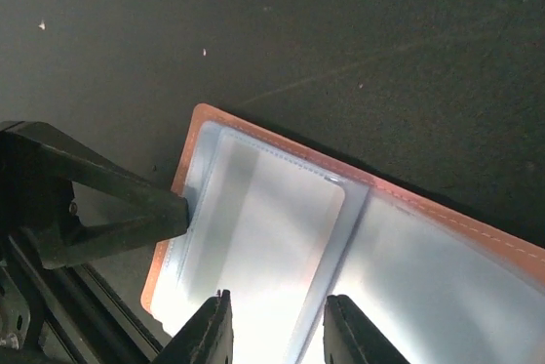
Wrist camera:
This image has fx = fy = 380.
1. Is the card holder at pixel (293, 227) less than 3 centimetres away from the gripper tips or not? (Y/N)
N
